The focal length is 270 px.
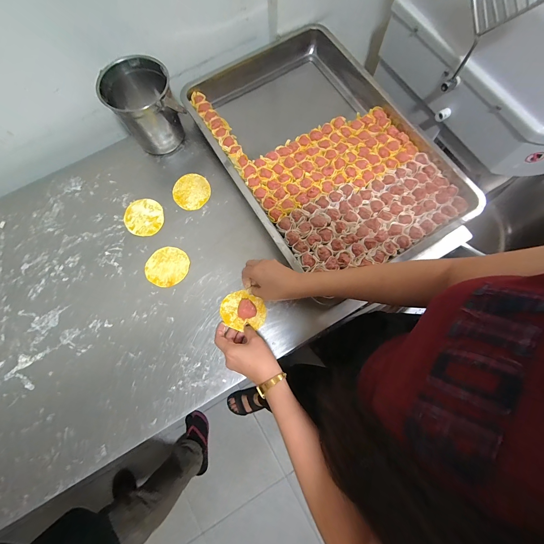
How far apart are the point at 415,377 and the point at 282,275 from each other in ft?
0.851

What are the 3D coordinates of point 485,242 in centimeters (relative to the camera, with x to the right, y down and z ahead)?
(75.3, -10.5, 93.7)

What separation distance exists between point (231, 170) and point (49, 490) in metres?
0.639

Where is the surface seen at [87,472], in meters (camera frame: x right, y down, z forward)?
(-0.309, 0.334, 0.445)

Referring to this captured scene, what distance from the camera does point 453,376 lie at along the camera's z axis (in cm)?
18.9

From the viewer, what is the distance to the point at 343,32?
770mm

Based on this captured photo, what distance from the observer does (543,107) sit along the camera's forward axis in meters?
0.494

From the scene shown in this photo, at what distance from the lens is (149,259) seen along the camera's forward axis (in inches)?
21.38

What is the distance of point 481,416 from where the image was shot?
0.165 m

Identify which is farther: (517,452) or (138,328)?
(138,328)

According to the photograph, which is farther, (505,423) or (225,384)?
(225,384)

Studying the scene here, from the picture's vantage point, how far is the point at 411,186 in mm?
539

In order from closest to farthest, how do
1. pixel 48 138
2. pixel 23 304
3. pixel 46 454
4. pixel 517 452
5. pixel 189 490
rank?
pixel 517 452
pixel 46 454
pixel 23 304
pixel 48 138
pixel 189 490

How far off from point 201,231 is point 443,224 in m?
0.483

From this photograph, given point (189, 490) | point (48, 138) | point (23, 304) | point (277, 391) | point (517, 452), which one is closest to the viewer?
point (517, 452)

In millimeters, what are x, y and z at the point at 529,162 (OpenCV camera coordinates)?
(562, -238, 580)

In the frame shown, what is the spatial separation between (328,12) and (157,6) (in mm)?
473

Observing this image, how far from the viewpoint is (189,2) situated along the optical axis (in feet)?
1.713

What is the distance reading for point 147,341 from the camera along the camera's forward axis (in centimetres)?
50.2

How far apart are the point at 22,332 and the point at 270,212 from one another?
531 mm

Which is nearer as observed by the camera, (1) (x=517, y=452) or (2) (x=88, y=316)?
(1) (x=517, y=452)

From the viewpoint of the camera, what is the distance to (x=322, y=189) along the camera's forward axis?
54.7 cm

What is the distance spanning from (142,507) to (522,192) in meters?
1.461
